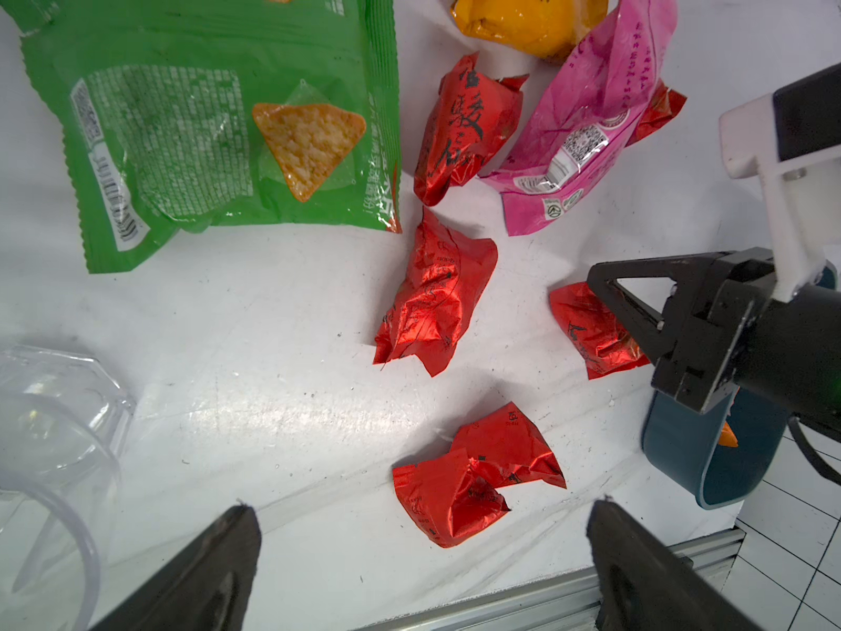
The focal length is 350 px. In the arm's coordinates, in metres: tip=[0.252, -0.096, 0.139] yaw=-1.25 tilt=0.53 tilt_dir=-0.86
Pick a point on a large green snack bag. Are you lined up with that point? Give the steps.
Large green snack bag: at (151, 75)
Where the gripper would land: (302, 355)
Gap right in the image: about -0.047 m
Gap up in the image: about 0.112 m
Image right, in the arm's axes = (cos(yaw), sin(yaw)) = (cos(-1.25), sin(-1.25)) = (0.315, -0.949)
Image up, in the arm's axes = (-sin(yaw), cos(yaw)) = (0.949, 0.315)
Move = gap right * image right + gap up * image up = -0.047 * (0.315, -0.949) + 0.112 * (0.949, 0.315) = (0.091, 0.080) m
New position = tip + move = (0.252, -0.096) + (0.091, 0.080) = (0.343, -0.016) m
Length of the move = sqrt(0.091^2 + 0.080^2) = 0.121 m
Lined up (within 0.02 m)? 0.121 >= 0.02, so no
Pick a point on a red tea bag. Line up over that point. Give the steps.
Red tea bag: at (453, 261)
Where the gripper would land: (302, 355)
Gap right in the image: about 0.075 m
Gap up in the image: about 0.048 m
Image right, in the arm's axes = (cos(yaw), sin(yaw)) = (cos(-1.25), sin(-1.25)) = (0.315, -0.949)
Image up, in the arm's axes = (-sin(yaw), cos(yaw)) = (0.949, 0.315)
Move = gap right * image right + gap up * image up = 0.075 * (0.315, -0.949) + 0.048 * (0.949, 0.315) = (0.069, -0.056) m
New position = tip + move = (0.252, -0.096) + (0.069, -0.056) = (0.321, -0.152) m
Length of the move = sqrt(0.069^2 + (-0.056)^2) = 0.089 m
Already lined up (within 0.02 m)? 0.089 >= 0.02, so no
